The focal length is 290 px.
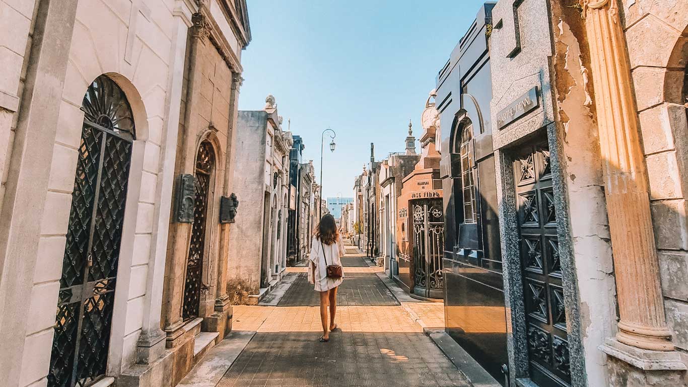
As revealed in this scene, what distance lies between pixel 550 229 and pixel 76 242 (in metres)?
4.33

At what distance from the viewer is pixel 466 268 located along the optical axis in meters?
4.33

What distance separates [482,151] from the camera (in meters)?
4.00

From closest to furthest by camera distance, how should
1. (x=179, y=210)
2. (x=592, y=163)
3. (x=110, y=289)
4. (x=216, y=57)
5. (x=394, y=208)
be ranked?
(x=592, y=163) < (x=110, y=289) < (x=179, y=210) < (x=216, y=57) < (x=394, y=208)

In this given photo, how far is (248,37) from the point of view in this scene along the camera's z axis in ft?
20.7

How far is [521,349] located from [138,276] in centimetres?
420

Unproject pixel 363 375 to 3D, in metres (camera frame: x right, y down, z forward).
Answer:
(0.25, 2.29, 3.71)

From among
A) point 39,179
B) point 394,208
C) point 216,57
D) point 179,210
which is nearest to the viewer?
point 39,179

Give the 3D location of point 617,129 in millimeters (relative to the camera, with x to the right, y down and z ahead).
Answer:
(2033, -475, 2189)

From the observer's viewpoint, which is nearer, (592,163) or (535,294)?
(592,163)

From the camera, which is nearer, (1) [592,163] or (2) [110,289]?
(1) [592,163]

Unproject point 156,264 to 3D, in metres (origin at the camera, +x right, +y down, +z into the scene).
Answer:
(-2.16, 0.82, 3.39)

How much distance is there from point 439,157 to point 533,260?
5.92m

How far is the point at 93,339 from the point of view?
2777mm

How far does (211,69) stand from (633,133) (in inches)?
208

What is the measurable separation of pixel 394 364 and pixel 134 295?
3.31 meters

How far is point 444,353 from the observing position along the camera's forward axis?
14.4ft

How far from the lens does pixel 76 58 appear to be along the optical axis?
2.32m

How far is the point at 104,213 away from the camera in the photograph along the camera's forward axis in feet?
9.47

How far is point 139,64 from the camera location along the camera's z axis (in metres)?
3.13

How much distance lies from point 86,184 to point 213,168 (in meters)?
2.49

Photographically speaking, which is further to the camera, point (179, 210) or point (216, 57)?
point (216, 57)

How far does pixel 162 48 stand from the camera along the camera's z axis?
11.7ft
